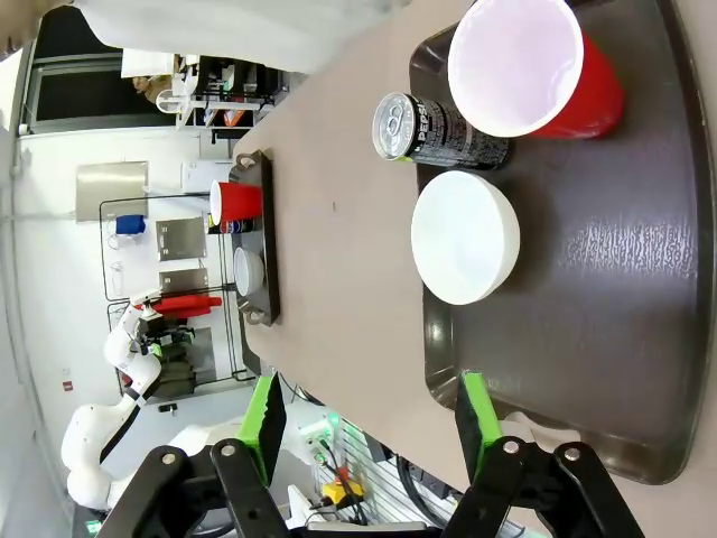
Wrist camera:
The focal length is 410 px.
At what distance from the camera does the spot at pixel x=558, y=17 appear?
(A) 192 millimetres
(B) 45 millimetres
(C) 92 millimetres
(A)
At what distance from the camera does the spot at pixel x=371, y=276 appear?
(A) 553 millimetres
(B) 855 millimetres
(A)
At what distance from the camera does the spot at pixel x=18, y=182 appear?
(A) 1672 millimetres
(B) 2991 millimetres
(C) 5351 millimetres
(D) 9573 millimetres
(B)
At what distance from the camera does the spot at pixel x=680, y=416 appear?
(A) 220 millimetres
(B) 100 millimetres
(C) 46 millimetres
(A)
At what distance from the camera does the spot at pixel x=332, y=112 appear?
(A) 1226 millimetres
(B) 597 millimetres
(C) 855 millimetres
(B)
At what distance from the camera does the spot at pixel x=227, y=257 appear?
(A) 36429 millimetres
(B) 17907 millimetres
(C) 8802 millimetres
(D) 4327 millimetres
(D)
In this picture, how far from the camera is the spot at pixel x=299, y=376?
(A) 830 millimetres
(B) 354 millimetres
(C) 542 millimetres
(A)
